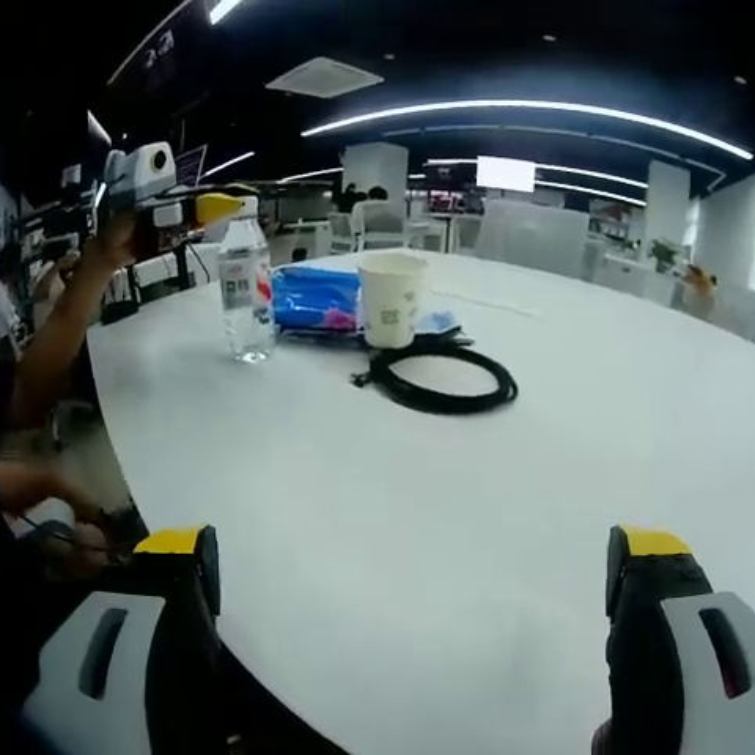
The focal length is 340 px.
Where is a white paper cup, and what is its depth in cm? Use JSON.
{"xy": [392, 276], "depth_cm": 29.1}
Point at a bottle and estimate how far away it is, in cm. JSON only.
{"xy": [244, 258], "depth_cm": 29.8}
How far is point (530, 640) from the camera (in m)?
0.112
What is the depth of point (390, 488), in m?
0.202
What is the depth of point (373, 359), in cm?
32.7
